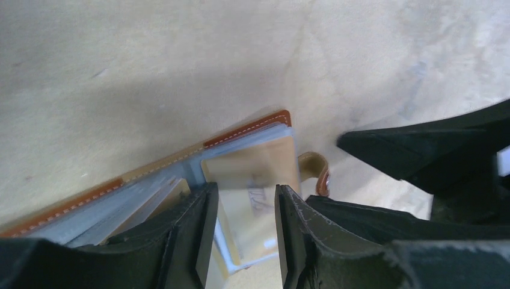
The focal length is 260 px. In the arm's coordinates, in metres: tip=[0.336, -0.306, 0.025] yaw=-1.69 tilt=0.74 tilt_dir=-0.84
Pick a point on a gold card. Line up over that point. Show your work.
Gold card: pixel (246, 171)
Going straight down, the gripper lands at: (241, 186)
Gap right in the picture ~ 0.003 m
Gap up in the picture ~ 0.009 m
Picture right, in the arm's axes = (cos(yaw), sin(yaw)) = (cos(-1.69), sin(-1.69)) = (-0.119, -0.993)
Picture up, in the arm's axes = (-sin(yaw), cos(yaw)) = (0.993, -0.119)
Move = gap right * picture right + gap up * picture up = 0.003 * (-0.119, -0.993) + 0.009 * (0.993, -0.119) = (0.009, -0.004) m
Goal = tip + move = (0.336, -0.306) + (0.009, -0.004) = (0.345, -0.310) m
Distance to move = sqrt(0.009**2 + (-0.004)**2) = 0.010 m
Already lined up (within 0.02 m)? 0.010 < 0.02, so yes
